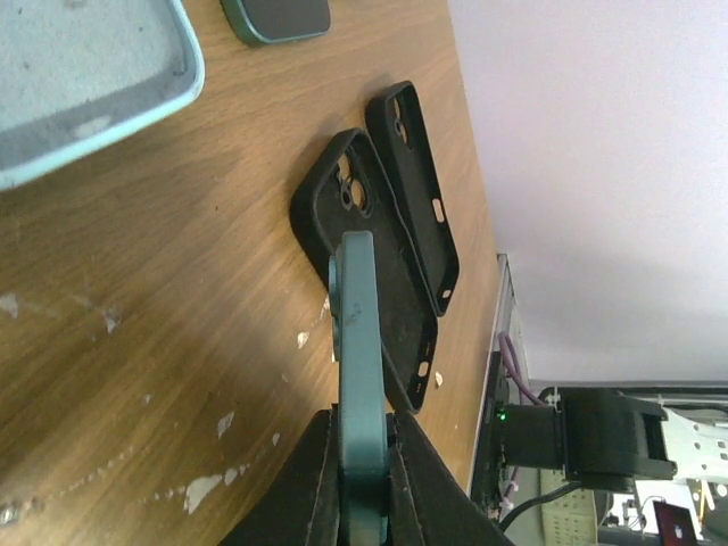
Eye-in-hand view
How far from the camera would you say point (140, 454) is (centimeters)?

That's 10.8cm.

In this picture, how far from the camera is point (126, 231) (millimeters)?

110mm or so.

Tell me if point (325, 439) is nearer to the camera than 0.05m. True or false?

False

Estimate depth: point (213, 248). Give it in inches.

Depth: 5.4in.

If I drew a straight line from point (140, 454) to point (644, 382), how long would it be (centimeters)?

They're about 83.3cm apart.

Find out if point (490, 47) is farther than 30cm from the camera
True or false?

True

